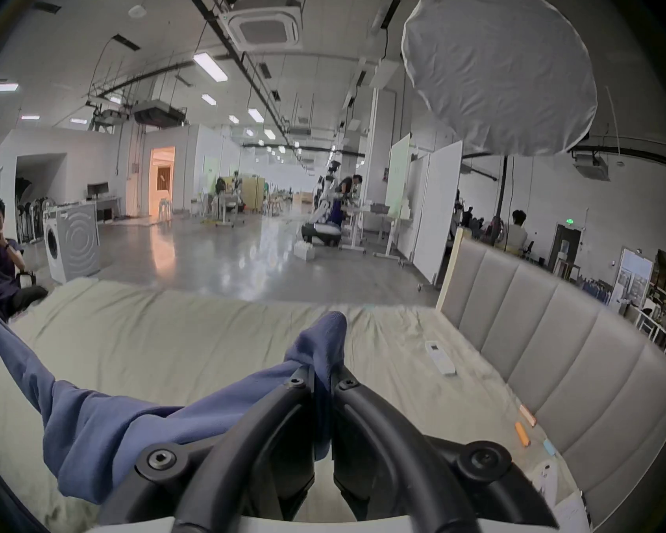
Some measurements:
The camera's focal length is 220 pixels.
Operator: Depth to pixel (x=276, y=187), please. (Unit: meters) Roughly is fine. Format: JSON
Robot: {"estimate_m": 6.8}
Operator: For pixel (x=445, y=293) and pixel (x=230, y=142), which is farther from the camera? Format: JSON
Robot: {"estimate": "pixel (x=230, y=142)"}
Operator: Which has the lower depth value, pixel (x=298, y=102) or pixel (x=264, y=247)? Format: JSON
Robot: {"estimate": "pixel (x=264, y=247)"}
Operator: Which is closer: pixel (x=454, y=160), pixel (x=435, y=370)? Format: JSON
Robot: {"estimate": "pixel (x=435, y=370)"}
